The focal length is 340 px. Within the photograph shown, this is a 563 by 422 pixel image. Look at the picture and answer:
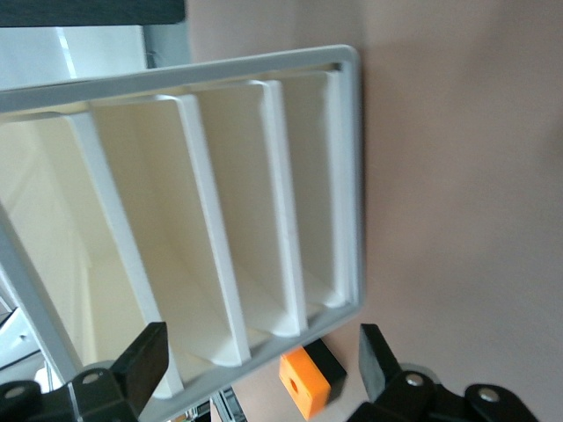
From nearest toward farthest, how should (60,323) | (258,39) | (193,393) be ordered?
(60,323) < (193,393) < (258,39)

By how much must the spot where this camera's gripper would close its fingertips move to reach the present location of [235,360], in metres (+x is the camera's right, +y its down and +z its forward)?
(-0.037, 0.079, 0.166)

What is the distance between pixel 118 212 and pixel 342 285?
0.25 m

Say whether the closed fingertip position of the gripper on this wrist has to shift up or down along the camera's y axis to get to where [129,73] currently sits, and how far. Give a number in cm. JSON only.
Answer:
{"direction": "up", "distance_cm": 14.9}

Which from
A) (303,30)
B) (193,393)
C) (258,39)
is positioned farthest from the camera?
(258,39)

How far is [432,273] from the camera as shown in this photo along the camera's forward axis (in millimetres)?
298

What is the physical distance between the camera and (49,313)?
8.91 inches

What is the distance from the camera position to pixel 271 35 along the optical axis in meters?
0.41

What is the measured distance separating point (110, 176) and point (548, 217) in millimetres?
275

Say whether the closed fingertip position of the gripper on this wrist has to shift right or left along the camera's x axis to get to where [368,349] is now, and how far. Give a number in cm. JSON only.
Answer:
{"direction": "right", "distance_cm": 4.3}

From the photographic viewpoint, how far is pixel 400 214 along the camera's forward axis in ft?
1.02

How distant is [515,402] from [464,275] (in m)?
0.19

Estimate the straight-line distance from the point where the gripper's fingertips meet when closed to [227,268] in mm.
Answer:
131

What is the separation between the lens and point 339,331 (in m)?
0.47

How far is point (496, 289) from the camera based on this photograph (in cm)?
24.8

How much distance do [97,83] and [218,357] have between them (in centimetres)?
26.0

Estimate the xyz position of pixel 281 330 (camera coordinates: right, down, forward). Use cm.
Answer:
(-0.3, 12.3, 36.3)

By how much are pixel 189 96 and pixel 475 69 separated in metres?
0.19

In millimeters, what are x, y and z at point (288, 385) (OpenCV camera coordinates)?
(6, 266, 529)

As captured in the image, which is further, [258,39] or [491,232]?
[258,39]

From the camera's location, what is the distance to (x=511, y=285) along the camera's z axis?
0.24 meters

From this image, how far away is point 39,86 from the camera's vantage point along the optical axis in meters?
0.18

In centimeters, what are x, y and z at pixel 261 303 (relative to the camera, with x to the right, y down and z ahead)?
(-2.5, 9.9, 37.9)

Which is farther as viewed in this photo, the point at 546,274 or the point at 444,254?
the point at 444,254

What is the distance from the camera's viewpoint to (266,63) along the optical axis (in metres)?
0.25

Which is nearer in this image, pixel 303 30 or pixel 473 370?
pixel 473 370

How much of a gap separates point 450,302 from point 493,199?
0.10m
